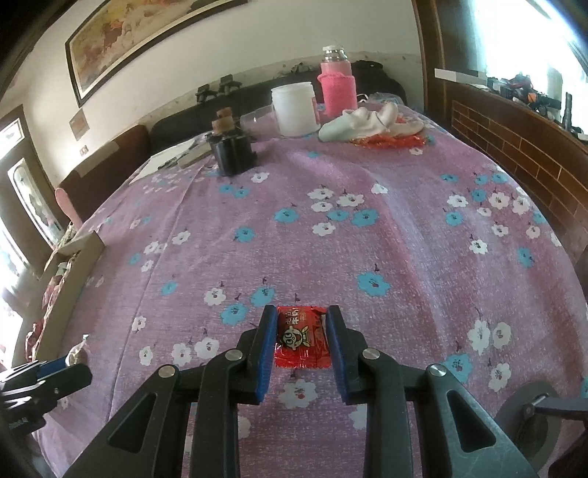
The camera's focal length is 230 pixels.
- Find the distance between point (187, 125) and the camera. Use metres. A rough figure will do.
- 1.3 metres.
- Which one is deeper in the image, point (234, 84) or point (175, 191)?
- Point (234, 84).
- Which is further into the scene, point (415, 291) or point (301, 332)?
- Point (415, 291).
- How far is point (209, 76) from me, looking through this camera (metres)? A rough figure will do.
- 1.2 metres.
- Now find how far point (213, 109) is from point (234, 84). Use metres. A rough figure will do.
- 0.2 metres.
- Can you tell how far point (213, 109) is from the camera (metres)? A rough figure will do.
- 1.2 metres.
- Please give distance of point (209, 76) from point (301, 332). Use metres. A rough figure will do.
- 1.9 metres.
